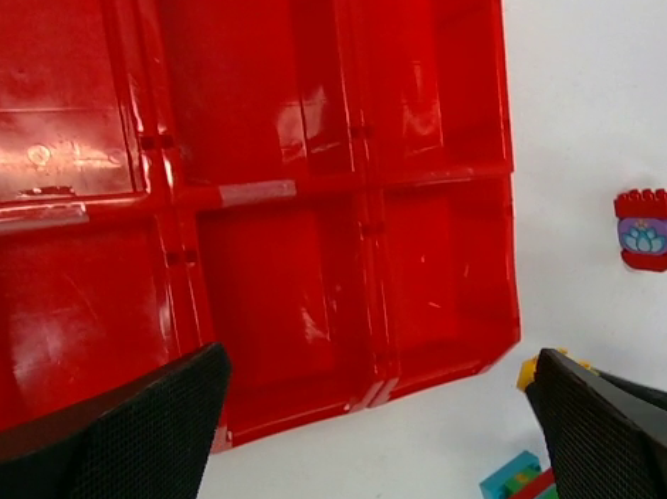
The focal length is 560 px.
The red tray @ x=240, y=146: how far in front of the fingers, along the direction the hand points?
24.2 cm ahead.
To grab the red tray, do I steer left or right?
It's left for the red tray.
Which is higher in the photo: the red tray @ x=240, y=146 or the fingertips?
The red tray @ x=240, y=146 is higher in the photo.
